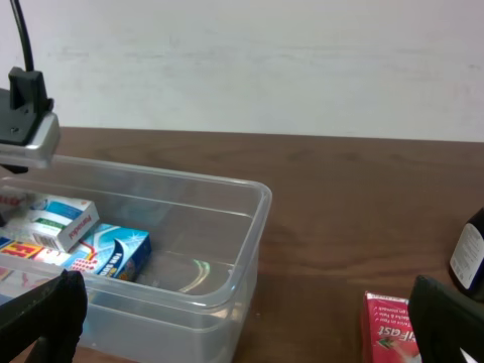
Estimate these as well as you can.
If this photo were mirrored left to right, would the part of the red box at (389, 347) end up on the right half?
no
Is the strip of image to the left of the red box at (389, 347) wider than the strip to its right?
yes
